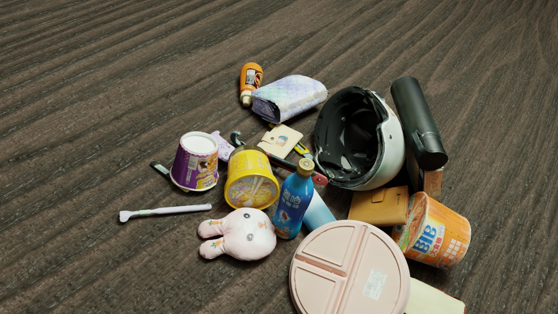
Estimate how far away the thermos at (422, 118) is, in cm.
87.8
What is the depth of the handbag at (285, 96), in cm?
111.3
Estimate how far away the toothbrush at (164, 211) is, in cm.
85.1
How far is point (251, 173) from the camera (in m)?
0.838
